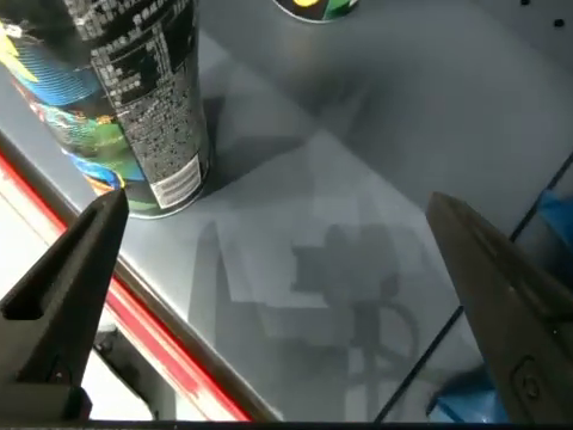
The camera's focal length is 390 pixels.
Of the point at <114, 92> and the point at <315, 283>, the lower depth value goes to the point at <114, 92>.
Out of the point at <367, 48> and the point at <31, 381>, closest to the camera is the point at <31, 381>.
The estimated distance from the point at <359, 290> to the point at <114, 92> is 16.2 cm.
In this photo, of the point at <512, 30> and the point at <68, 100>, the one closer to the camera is the point at <68, 100>.
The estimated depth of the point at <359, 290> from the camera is 22.0 cm.
